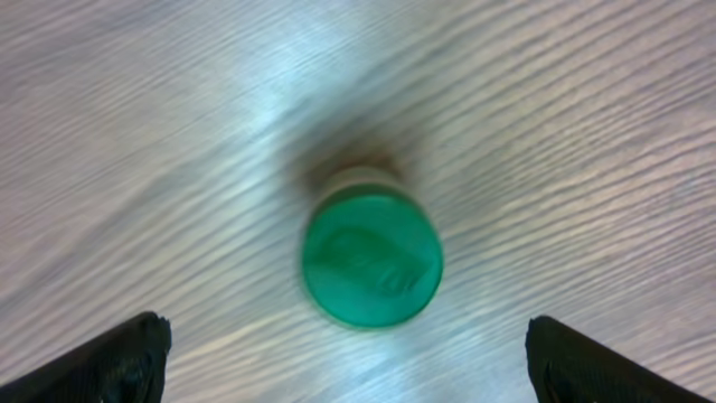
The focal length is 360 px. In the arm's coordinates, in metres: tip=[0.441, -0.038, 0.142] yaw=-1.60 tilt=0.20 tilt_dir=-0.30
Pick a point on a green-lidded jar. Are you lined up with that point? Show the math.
Green-lidded jar: at (371, 256)
Where the gripper would land: (347, 244)
Error right in the image ~ 0.011 m
Error up in the image ~ -0.006 m
Image right, in the arm's axes = (cos(yaw), sin(yaw)) = (cos(-1.60), sin(-1.60)) = (-0.029, -1.000)
Image up, in the arm's axes = (-sin(yaw), cos(yaw)) = (1.000, -0.029)
Move = error right * image right + error up * image up = 0.011 * (-0.029, -1.000) + (-0.006) * (1.000, -0.029) = (-0.006, -0.011) m
Goal = tip + move = (0.441, -0.038) + (-0.006, -0.011) = (0.435, -0.049) m
Distance to move = sqrt((-0.006)**2 + (-0.011)**2) = 0.013 m
Lined up (within 0.02 m)? 0.013 < 0.02, so yes
